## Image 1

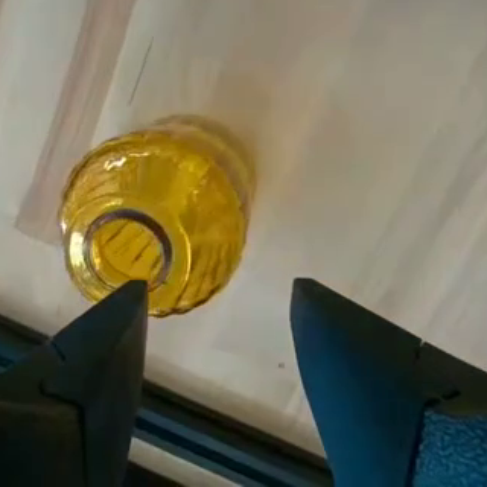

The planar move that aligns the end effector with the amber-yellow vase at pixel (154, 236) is 1.8 centimeters left and 0.3 centimeters up.
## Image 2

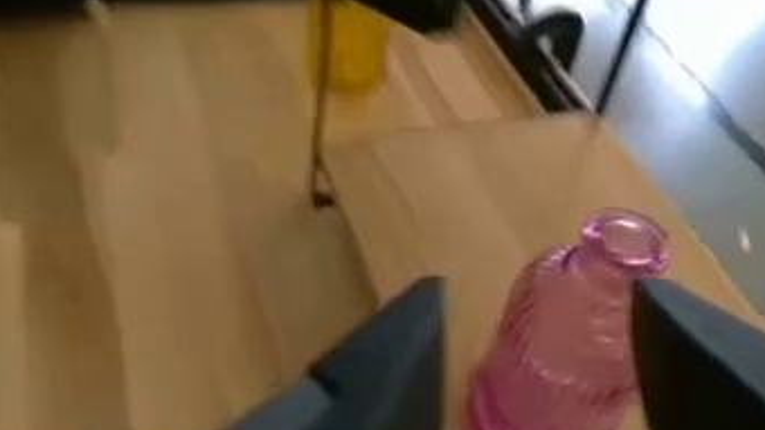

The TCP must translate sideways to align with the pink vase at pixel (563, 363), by 2.1 centimeters right.
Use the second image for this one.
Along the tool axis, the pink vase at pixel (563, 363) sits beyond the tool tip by 13.0 centimeters.
